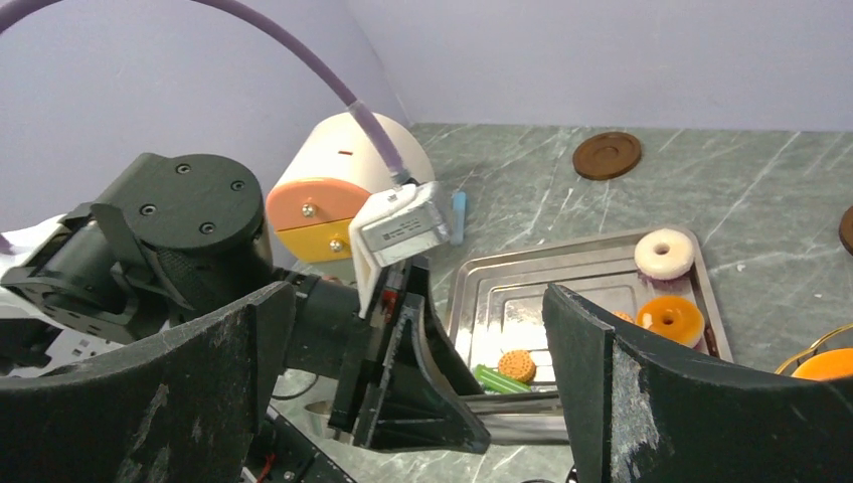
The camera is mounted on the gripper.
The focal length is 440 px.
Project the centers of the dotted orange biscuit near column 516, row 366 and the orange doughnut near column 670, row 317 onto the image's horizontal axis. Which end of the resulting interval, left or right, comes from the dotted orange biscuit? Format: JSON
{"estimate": "left"}
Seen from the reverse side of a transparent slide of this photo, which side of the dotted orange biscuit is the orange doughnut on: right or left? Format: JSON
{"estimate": "left"}
